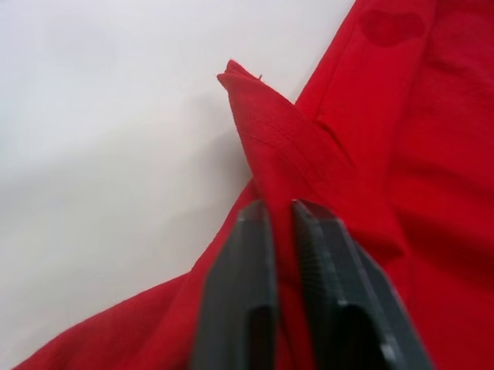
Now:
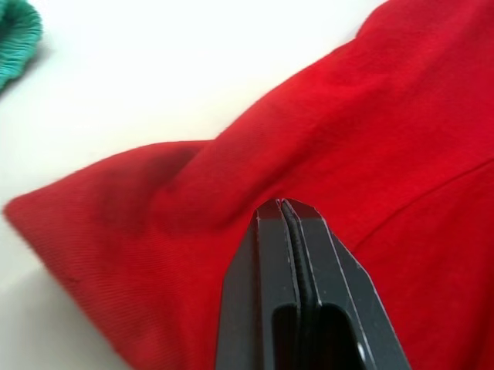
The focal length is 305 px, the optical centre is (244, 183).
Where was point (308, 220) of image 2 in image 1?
on the gripper
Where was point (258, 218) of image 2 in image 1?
on the gripper
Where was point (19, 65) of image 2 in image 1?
out of view
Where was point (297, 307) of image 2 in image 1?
on the gripper
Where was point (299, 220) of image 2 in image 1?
on the gripper
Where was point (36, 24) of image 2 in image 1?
out of view
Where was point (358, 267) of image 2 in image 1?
on the gripper
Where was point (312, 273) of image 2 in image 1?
on the gripper
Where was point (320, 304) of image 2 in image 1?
on the gripper
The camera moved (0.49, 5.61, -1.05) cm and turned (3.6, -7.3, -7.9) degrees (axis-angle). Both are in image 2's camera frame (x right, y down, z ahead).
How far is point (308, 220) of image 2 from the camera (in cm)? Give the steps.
Same point in image 1: it moves with the camera, so can't triangulate
Depth by eye ≈ 7.2 cm
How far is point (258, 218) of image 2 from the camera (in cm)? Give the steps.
Same point in image 1: it moves with the camera, so can't triangulate
Depth by eye ≈ 7.4 cm
